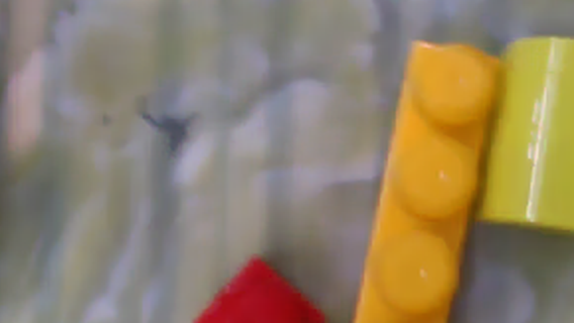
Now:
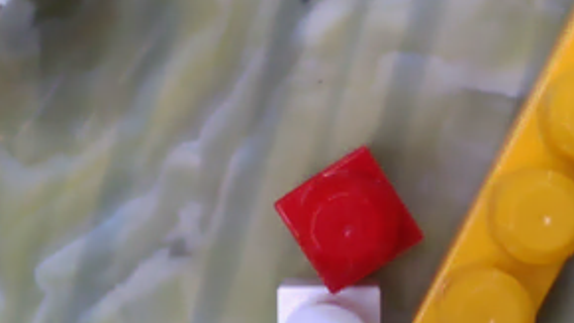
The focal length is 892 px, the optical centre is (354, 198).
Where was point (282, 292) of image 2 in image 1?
out of view
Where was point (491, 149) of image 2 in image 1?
[365, 228]
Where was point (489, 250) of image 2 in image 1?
[385, 312]
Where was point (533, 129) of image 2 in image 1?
[392, 203]
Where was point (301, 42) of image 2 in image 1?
[180, 185]
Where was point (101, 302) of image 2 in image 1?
out of view
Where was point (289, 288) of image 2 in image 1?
out of view
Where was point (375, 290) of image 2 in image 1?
out of view
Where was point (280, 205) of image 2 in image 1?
out of view
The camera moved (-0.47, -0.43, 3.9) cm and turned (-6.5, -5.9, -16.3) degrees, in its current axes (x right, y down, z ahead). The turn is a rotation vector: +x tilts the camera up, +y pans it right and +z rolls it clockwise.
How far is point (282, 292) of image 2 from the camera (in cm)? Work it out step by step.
In image 1: out of view, so can't triangulate
Depth by eye ≈ 26.8 cm
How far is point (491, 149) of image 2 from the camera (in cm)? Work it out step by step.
In image 1: (365, 228)
Lens distortion: small
Without the rotation = (365, 228) rotated by (6.5, 5.9, 16.3) degrees = (462, 143)
Parallax in x = 462 - 491 = -29 px
Pixels from centre = 462 - 354 = 108 px
Depth = (focal length * move right - pixels from centre * move ahead) / parallax = (892 * (-0.47) - 108 * 3.9) / (-29) = (-419.24 - 421.2) / (-29) = -840.44 / (-29) = 29.0 cm
